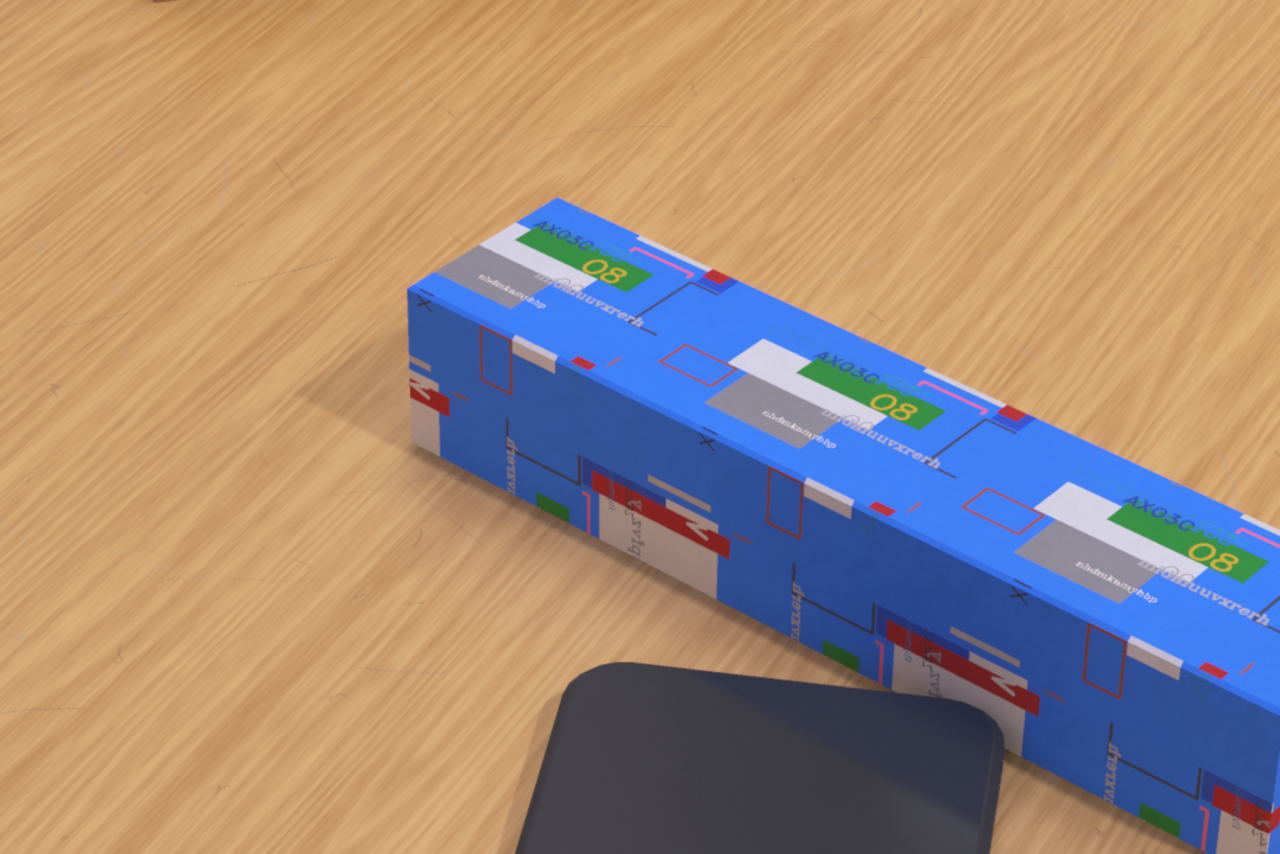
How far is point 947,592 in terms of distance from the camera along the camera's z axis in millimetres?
675

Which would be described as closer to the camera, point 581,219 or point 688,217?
point 581,219

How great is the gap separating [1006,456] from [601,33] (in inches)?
8.89

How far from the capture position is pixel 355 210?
2.704 ft

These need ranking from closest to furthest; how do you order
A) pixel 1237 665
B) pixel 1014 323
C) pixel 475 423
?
pixel 1237 665 → pixel 475 423 → pixel 1014 323

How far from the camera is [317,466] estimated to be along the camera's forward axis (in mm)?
750

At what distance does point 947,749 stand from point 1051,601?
32 millimetres

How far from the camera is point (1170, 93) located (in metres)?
0.866

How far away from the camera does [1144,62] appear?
877mm

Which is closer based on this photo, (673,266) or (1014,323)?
(673,266)

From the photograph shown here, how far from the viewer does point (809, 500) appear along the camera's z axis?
68.8 centimetres

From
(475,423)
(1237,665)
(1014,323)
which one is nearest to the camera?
(1237,665)

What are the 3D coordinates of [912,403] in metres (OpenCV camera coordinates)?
(0.048, -0.004, 0.705)

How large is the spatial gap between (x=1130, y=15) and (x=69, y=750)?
33.2cm

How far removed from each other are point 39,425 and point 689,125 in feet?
0.553

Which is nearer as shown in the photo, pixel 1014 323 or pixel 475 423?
pixel 475 423

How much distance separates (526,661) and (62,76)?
0.229 m

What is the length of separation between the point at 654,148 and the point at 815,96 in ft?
0.136

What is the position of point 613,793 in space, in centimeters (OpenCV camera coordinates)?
(-0.4, 6.1, 66.1)

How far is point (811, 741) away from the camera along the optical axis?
2.207 feet

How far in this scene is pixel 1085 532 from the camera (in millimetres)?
675

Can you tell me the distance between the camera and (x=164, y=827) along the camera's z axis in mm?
666

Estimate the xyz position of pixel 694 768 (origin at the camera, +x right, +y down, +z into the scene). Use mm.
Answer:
(9, 57, 667)
